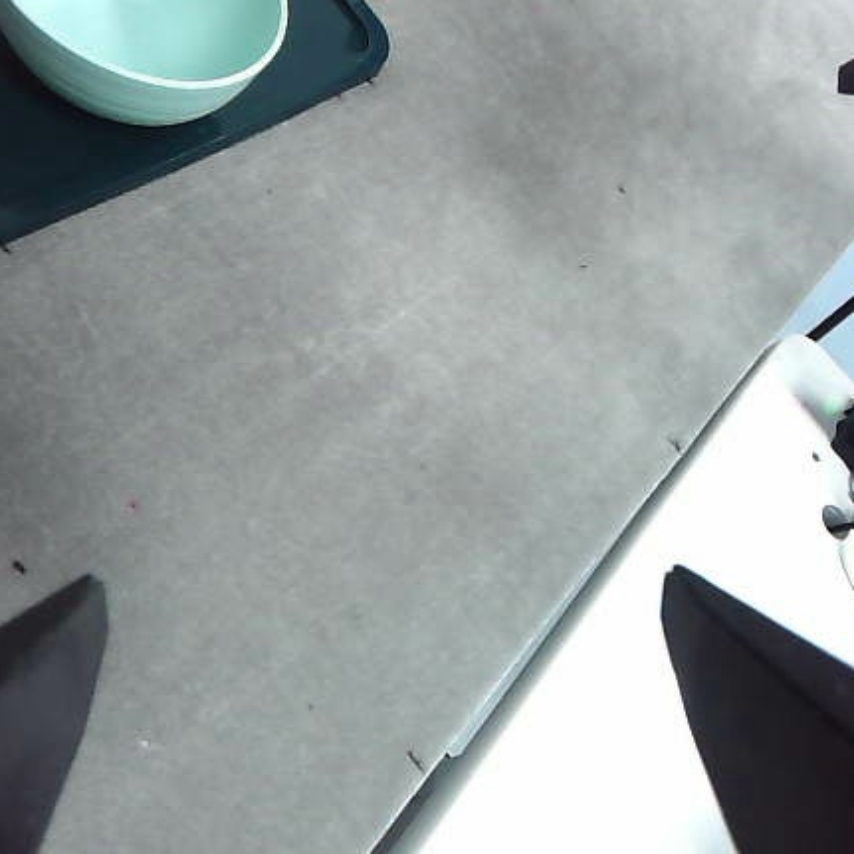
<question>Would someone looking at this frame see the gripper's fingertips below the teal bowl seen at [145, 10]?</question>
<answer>yes</answer>
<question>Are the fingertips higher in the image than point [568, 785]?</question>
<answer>yes</answer>
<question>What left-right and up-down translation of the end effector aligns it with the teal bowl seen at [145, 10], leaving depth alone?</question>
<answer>left by 0.112m, then up by 0.085m</answer>
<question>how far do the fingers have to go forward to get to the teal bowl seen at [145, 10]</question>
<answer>0.342m</answer>
